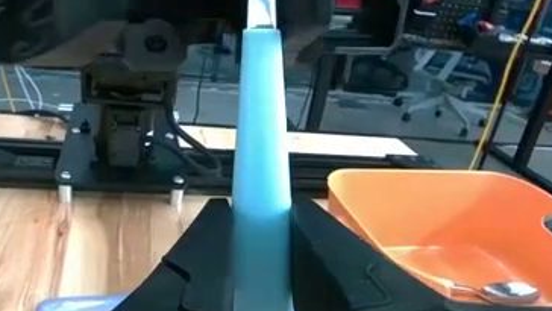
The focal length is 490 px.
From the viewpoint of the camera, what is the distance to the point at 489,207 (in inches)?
18.88

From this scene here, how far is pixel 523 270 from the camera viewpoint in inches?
18.17

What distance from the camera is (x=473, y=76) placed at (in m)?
3.700

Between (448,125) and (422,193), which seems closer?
(422,193)

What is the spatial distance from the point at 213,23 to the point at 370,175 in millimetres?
296

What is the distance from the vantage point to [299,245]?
0.289 feet

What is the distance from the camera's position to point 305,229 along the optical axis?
0.089 metres

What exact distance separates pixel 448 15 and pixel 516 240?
1886mm

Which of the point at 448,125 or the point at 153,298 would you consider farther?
the point at 448,125

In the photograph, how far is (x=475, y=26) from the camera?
2232 mm

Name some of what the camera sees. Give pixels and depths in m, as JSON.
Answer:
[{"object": "orange bin", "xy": [475, 228], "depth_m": 0.486}, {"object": "spoon", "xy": [261, 152], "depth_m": 0.106}]

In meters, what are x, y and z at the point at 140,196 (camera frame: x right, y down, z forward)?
(-0.134, 0.040, 0.473)

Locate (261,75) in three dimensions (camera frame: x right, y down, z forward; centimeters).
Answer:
(-0.4, -1.8, 11.2)

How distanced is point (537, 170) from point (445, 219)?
10.231ft

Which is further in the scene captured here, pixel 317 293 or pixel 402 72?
pixel 402 72

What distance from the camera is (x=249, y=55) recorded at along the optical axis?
0.115 meters

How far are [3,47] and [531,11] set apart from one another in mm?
2599

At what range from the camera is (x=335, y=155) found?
2.039 ft
